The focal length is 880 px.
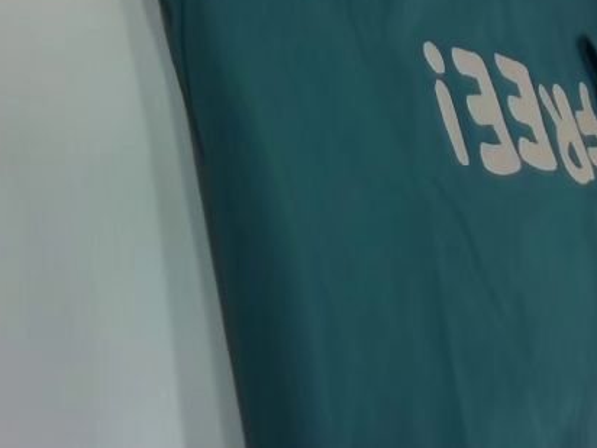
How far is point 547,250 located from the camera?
364mm

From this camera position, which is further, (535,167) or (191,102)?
(535,167)

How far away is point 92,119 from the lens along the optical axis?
203mm

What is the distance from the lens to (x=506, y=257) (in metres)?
0.333

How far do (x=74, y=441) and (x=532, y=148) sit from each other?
27.5 cm

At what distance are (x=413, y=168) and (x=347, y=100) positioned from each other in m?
0.037

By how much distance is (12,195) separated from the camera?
0.588 feet

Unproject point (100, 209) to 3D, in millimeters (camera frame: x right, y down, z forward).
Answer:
(-44, -3, 196)

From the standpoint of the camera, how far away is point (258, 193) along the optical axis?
225 millimetres

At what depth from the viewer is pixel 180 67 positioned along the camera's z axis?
9.07 inches

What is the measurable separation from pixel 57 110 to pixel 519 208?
0.216 metres

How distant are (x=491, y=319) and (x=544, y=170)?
112mm

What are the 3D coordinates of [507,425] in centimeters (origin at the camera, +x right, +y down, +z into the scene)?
(6.7, 6.5, 28.9)

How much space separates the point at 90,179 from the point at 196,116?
43mm

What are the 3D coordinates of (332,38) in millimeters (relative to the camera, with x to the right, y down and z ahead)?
(11, -60, 290)

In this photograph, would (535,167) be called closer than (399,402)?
No

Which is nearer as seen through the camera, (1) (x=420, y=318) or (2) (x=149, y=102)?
(2) (x=149, y=102)

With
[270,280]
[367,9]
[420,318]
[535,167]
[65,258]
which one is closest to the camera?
[65,258]

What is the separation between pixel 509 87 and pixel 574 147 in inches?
2.32

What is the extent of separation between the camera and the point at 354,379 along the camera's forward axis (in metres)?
0.229

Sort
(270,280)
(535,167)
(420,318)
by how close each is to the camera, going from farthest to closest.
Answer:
(535,167) → (420,318) → (270,280)

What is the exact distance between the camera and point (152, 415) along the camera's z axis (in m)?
0.189

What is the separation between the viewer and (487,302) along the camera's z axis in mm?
307
